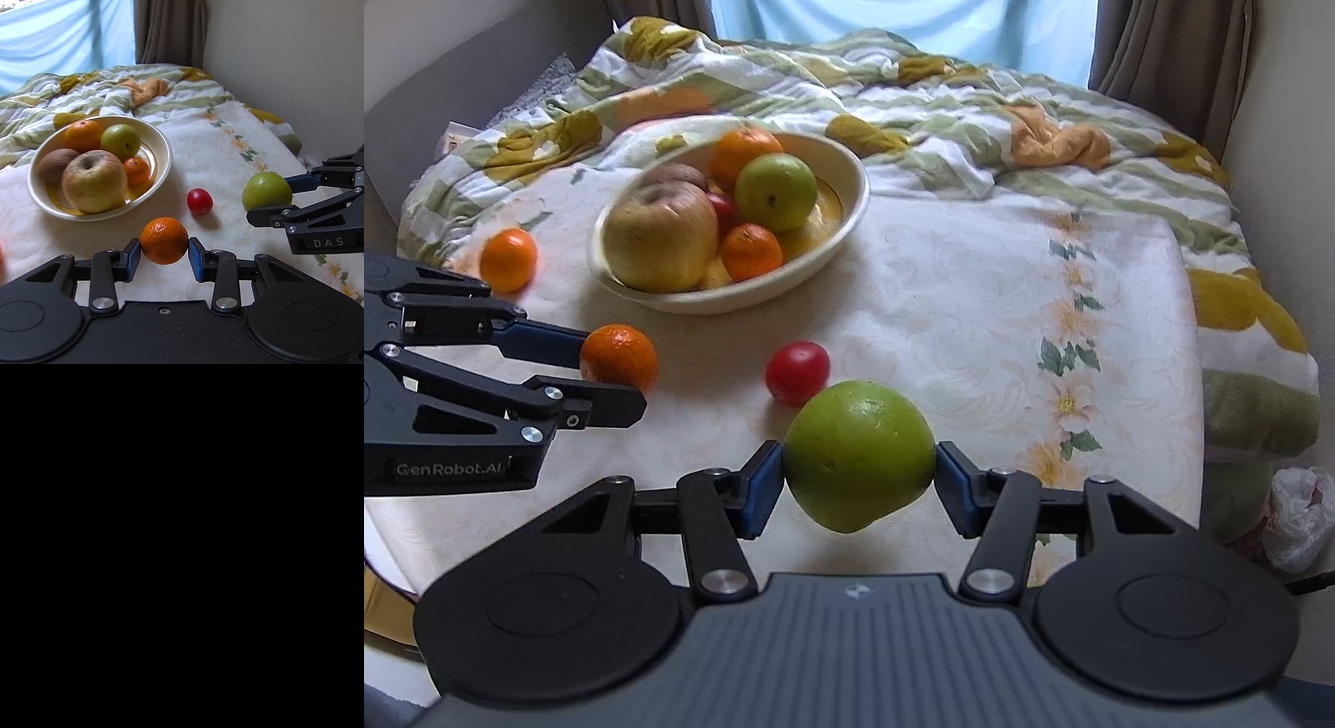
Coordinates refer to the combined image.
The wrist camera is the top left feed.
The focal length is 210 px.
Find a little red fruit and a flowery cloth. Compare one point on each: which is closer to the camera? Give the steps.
Little red fruit: pixel (200, 201), depth ≈ 23.6 cm
Flowery cloth: pixel (221, 157), depth ≈ 31.6 cm
Compare the depths: 23.6 < 31.6
Closer to the camera: little red fruit
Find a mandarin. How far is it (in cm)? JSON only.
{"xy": [164, 240], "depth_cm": 13.9}
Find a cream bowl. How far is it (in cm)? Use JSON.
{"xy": [164, 157], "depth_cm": 26.9}
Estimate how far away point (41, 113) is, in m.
0.648
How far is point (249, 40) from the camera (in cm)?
74.8
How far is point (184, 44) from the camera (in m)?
1.129
